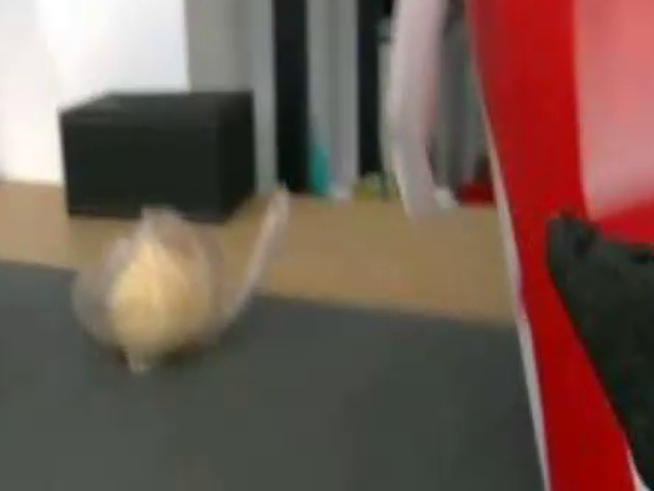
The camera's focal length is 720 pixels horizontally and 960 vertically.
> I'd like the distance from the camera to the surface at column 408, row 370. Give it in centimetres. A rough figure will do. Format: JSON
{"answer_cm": 51}
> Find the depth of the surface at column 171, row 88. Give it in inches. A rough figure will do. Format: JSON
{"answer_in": 35}
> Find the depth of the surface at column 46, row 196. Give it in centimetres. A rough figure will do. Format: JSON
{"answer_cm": 90}
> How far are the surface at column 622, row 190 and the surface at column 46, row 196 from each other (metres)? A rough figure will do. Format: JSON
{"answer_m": 0.81}
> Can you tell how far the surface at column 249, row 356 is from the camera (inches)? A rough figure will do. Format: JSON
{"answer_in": 21}
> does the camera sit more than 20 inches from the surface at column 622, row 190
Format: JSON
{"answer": false}
